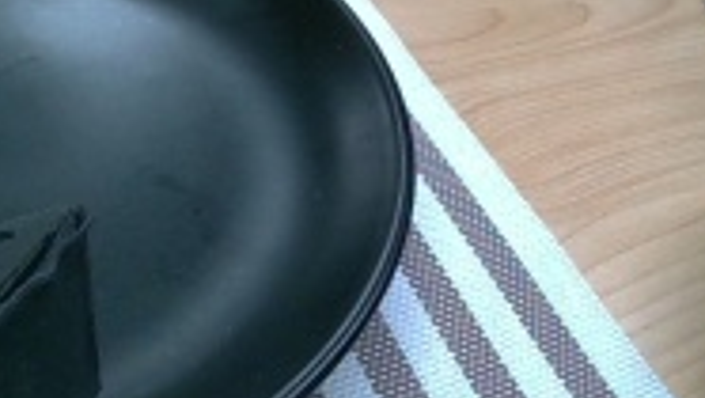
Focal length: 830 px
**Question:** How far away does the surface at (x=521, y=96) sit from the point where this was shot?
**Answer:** 27.1 cm.

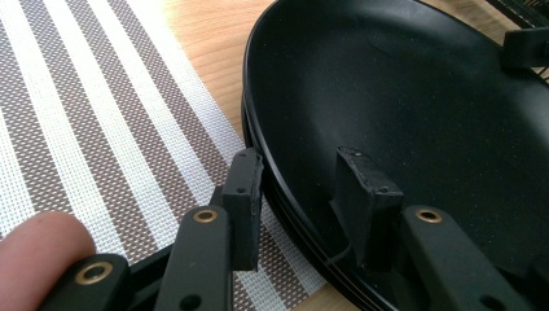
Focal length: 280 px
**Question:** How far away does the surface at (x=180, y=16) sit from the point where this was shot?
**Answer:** 19.6 cm.

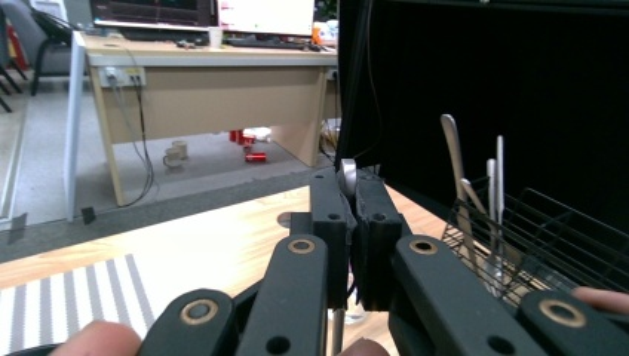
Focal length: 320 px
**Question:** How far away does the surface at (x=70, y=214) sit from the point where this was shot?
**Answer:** 146.7 cm.

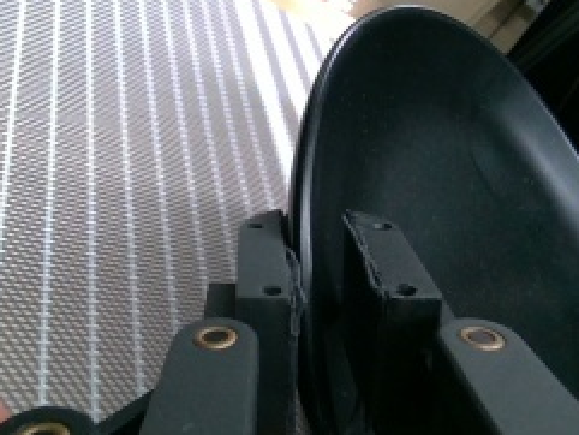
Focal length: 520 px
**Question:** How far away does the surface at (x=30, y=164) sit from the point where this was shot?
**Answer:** 15.7 cm.

